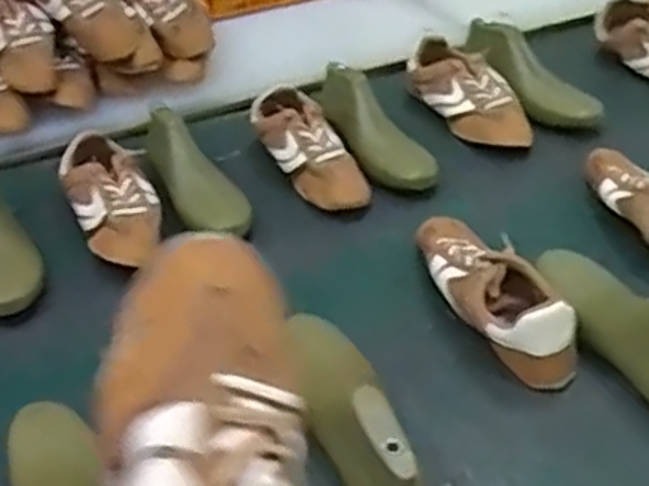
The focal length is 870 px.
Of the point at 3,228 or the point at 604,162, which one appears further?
the point at 604,162

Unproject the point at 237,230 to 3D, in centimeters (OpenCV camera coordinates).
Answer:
(-10.5, -1.5, 104.9)

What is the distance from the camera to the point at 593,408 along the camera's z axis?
852 millimetres

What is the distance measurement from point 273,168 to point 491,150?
0.301 m

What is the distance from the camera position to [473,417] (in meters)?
0.843

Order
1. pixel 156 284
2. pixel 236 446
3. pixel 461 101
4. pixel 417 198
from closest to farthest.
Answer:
pixel 236 446 → pixel 156 284 → pixel 417 198 → pixel 461 101

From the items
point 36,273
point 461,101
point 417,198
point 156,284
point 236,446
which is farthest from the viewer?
point 461,101

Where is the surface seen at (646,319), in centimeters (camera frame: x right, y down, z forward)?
(29.3, 7.0, 82.8)

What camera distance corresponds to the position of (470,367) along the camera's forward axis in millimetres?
895

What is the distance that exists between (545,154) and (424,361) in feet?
1.466

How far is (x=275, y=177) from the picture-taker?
3.870 ft

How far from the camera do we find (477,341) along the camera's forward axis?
92.3 cm

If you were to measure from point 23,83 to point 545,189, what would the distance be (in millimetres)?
728

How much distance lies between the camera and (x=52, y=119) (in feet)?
4.084

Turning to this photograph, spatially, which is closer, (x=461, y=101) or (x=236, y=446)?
(x=236, y=446)

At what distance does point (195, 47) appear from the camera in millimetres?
1303

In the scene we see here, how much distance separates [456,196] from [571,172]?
0.172 metres

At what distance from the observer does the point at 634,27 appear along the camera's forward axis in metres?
1.401

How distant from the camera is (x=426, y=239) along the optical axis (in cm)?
100.1

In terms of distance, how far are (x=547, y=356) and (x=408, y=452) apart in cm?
23.1

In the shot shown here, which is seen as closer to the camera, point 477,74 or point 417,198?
point 417,198

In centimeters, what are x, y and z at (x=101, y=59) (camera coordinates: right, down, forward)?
(-32.5, -26.7, 125.8)

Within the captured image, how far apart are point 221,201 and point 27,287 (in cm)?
25.3
